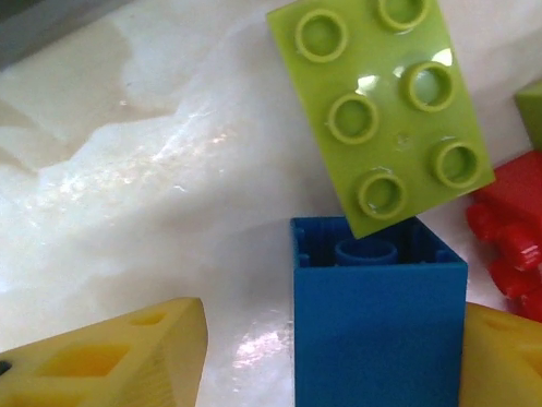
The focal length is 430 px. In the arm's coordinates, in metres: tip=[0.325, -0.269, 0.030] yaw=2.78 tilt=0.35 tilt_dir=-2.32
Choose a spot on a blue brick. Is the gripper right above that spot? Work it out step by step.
Blue brick: pixel (377, 359)
Going straight down, the gripper lands at: (324, 321)
Offset right in the picture: about 0.007 m
Offset up in the picture: about 0.001 m
Picture right, in the arm's axes = (cos(yaw), sin(yaw)) = (cos(2.78), sin(2.78)) = (-0.935, 0.354)
Picture up, in the arm's axes = (-sin(yaw), cos(yaw)) = (-0.354, -0.935)
Move = offset right * picture right + offset up * picture up = 0.007 * (-0.935, 0.354) + 0.001 * (-0.354, -0.935) = (-0.007, 0.002) m
New position = tip + move = (0.325, -0.269) + (-0.007, 0.002) = (0.318, -0.267) m
Length of the move = sqrt((-0.007)^2 + 0.002^2) = 0.007 m
Lined up (within 0.02 m)? 0.007 < 0.02, so yes
